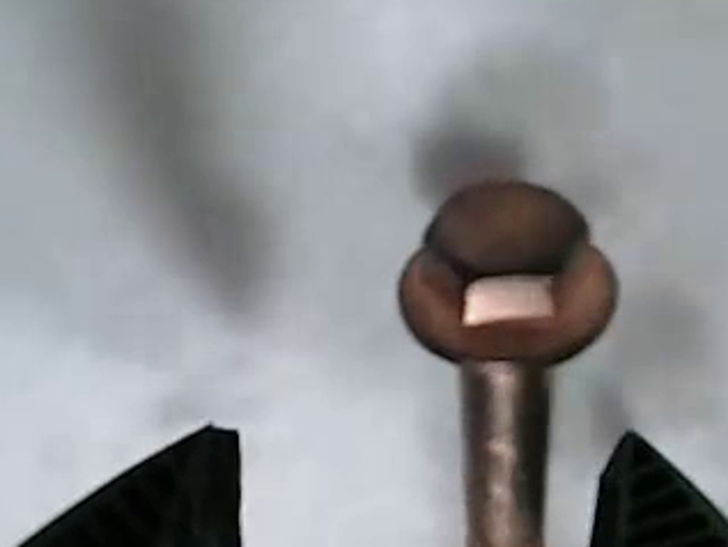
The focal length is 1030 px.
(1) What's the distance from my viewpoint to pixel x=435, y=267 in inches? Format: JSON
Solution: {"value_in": 4}
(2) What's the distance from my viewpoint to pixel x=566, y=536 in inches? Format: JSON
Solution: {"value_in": 5}
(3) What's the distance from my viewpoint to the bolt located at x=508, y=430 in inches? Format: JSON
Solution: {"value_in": 4}
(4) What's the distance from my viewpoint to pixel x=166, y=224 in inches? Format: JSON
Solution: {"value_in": 5}
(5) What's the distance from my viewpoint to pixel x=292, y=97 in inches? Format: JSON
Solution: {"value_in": 4}
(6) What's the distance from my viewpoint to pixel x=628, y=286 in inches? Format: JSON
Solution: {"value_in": 5}
